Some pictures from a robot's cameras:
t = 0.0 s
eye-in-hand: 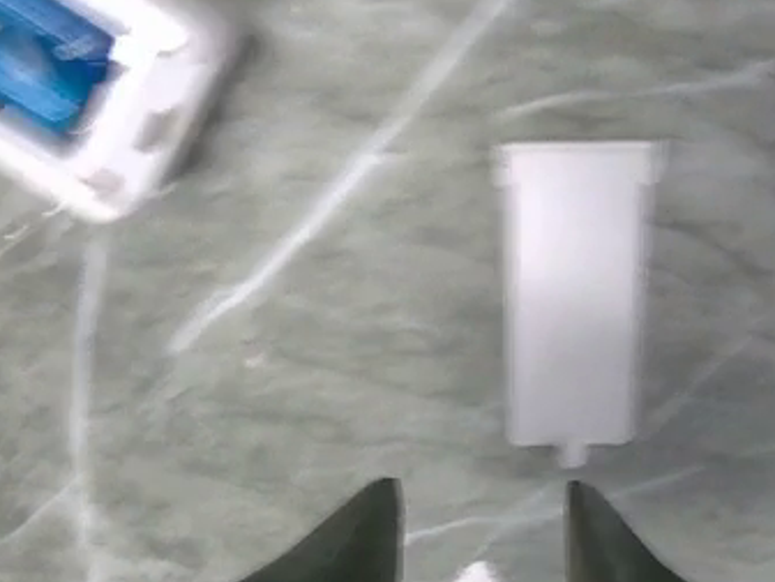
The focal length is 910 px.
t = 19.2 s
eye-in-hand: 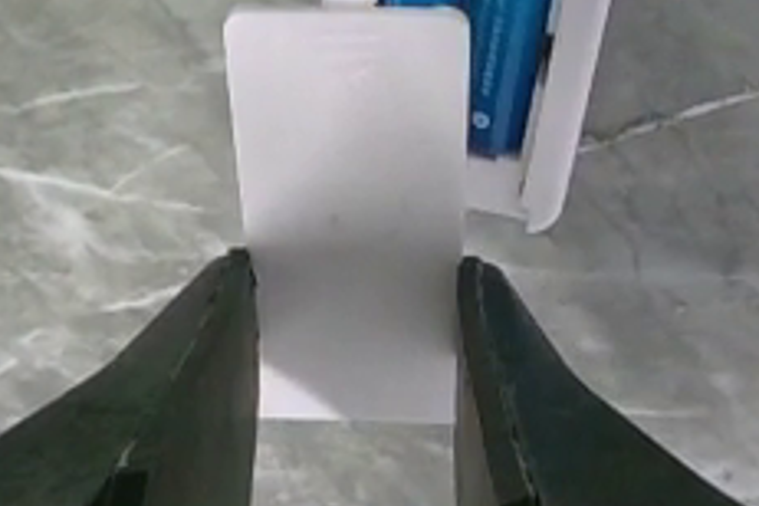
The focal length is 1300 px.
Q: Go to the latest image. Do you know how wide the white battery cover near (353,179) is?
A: 24 mm
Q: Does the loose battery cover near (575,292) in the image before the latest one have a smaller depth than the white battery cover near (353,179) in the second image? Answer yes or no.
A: no
